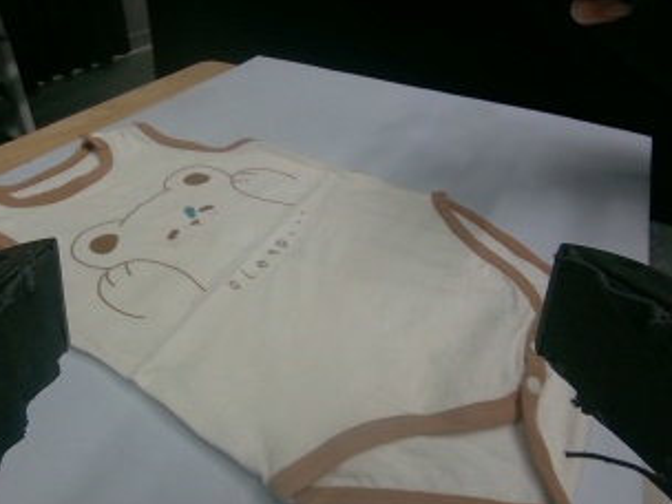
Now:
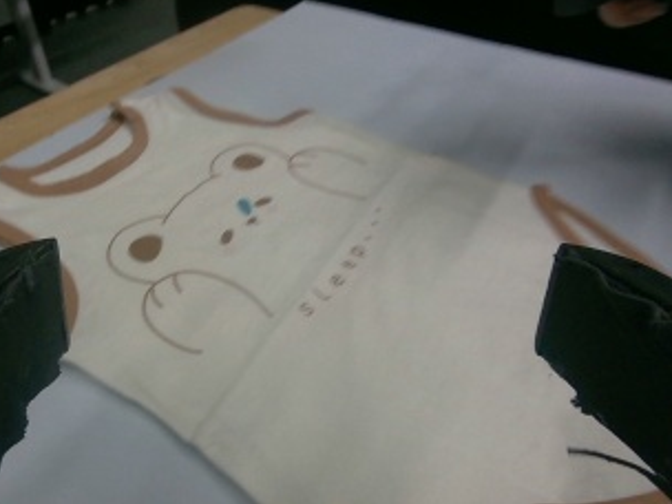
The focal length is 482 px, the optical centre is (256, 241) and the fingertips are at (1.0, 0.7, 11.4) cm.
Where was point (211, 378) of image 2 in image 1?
[149, 335]
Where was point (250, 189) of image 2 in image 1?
[196, 198]
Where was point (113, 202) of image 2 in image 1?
[79, 210]
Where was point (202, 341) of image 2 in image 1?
[145, 309]
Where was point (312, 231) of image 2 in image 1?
[245, 228]
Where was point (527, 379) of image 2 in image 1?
[408, 330]
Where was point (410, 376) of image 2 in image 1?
[314, 331]
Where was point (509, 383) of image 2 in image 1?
[394, 334]
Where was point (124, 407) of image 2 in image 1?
[77, 356]
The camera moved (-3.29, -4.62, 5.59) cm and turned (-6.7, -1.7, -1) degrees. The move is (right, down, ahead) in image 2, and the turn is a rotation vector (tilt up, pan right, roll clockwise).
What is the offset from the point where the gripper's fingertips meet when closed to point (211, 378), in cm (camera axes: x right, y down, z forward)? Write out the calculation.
Match in image 1: (149, 335)
Lens distortion: small
Without the rotation = (149, 335) rotated by (6.7, 1.7, 1) degrees = (164, 275)
Disparity in y = 275 - 378 = -103 px
Pixels from centre = 275 - 241 = 34 px
Depth = (focal length × move down - pixels from centre × move ahead) / disparity = (482 × (-4.62) - 34 × 5.59) / (-103) = (-2226.84 - 190.06) / (-103) = -2416.9 / (-103) = 23.5 cm
Right of the camera = (x - centre x) × depth / focal length = (211 - 256) × 23.5 / 482 = -2.2 cm
Down from the camera = (y - centre y) × depth / focal length = (378 - 241) × 23.5 / 482 = 6.7 cm
Offset = (right, down, depth) - fingertips = (-2.2, 6.7, 23.5) - (1.0, 0.7, 11.4) = (-3.2, 6.0, 12.1) cm
Would the fingertips close on that exact spot? no
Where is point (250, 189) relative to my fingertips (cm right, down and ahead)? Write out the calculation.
Match in image 1: (196, 198)
Lens distortion: small
Without the rotation = (196, 198) rotated by (6.7, 1.7, 1) degrees = (211, 140)
Disparity in y = 140 - 189 = -49 px
Pixels from centre = 140 - 241 = -101 px
Depth = (focal length × move down - pixels from centre × move ahead) / disparity = (482 × (-4.62) - (-101) × 5.59) / (-49) = (-2226.84 - (-564.59)) / (-49) = -1662.25 / (-49) = 33.9 cm
Right of the camera = (x - centre x) × depth / focal length = (250 - 256) × 33.9 / 482 = -0.4 cm
Down from the camera = (y - centre y) × depth / focal length = (189 - 241) × 33.9 / 482 = -3.7 cm
Offset = (right, down, depth) - fingertips = (-0.4, -3.7, 33.9) - (1.0, 0.7, 11.4) = (-1.4, -4.4, 22.5) cm
Would the fingertips close on that exact spot? no
